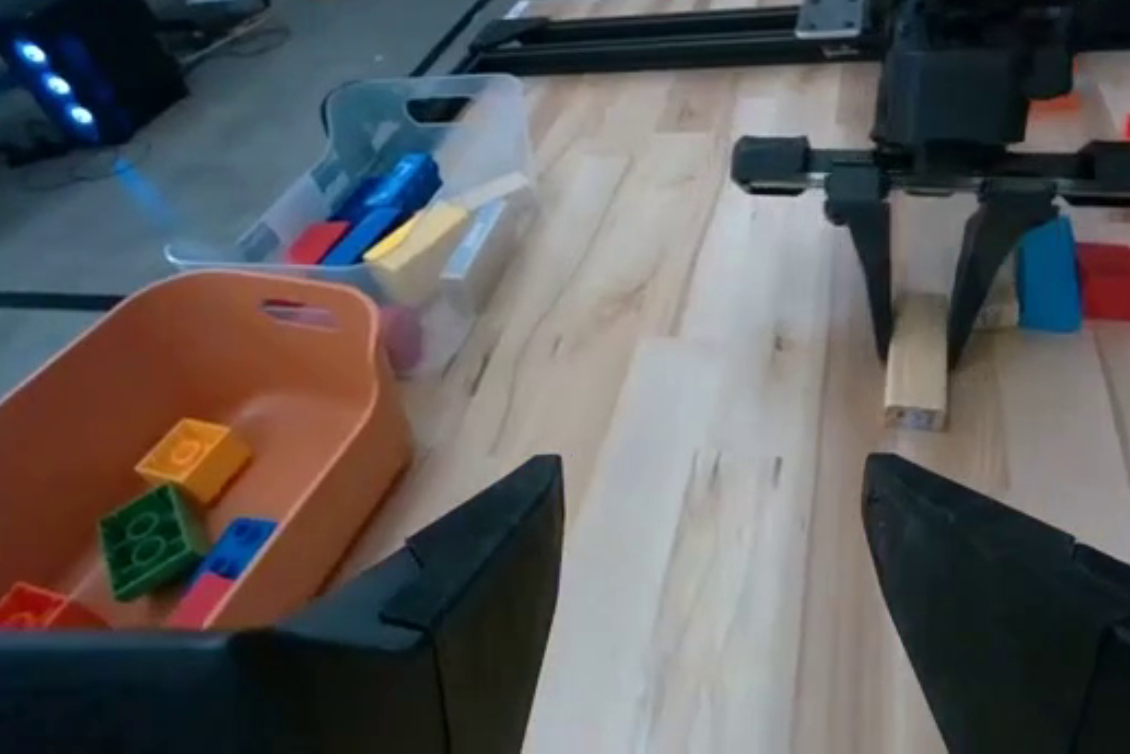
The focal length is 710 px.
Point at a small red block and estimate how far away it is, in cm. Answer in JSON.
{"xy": [1117, 280], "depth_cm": 33.1}
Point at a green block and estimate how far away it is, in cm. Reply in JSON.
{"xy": [151, 532], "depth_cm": 30.1}
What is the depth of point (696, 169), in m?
0.484
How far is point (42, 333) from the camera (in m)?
1.940
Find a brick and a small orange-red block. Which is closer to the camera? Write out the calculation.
Brick: at (199, 455), depth ~ 32.9 cm
Small orange-red block: at (31, 608), depth ~ 28.6 cm
Depths: 28.6 < 32.9
Closer: small orange-red block
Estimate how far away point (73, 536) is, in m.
0.315
